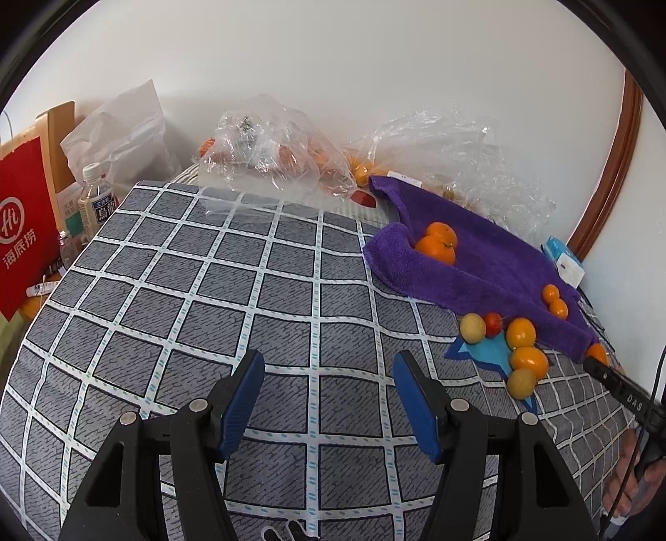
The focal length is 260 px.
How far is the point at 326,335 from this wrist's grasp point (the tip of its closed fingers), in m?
0.030

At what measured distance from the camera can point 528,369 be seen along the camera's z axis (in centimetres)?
15.4

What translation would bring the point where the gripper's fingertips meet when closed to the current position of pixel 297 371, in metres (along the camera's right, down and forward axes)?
(-0.017, 0.012, 0.007)

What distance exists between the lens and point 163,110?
1.149ft

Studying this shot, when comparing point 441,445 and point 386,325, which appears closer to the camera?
point 441,445

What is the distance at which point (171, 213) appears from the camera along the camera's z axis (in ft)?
0.653

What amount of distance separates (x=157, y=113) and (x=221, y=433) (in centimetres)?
47.5

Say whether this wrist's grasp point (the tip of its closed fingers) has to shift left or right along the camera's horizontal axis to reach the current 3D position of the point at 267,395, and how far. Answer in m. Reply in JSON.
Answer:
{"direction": "left", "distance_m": 0.032}

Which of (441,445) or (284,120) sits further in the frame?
(284,120)

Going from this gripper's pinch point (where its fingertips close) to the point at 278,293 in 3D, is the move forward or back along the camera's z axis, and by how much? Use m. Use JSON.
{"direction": "forward", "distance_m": 0.046}

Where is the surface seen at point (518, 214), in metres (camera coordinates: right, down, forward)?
(0.398, -0.155, 0.412)

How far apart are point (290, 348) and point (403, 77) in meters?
0.477

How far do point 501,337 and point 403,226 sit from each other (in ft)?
0.480

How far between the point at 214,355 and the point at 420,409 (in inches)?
4.28

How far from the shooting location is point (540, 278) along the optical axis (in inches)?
13.23

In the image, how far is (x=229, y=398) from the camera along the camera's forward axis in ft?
0.249

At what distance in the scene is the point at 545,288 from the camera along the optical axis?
0.929ft

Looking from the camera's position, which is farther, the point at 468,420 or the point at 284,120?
the point at 284,120

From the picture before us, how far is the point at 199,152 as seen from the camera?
31.9 centimetres

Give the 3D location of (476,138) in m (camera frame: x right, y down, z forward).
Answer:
(0.245, -0.250, 0.319)

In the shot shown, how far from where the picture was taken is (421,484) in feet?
0.325

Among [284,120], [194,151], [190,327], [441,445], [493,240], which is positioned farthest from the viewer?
[194,151]

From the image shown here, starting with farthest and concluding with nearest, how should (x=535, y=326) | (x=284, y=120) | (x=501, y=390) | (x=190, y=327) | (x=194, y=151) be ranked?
(x=194, y=151) > (x=284, y=120) > (x=535, y=326) > (x=501, y=390) > (x=190, y=327)

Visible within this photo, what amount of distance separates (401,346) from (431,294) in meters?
0.063

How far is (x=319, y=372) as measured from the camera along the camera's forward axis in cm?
13.9

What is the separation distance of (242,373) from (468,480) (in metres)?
0.084

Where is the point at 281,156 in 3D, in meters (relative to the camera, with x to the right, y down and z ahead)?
(-0.057, -0.159, 0.276)
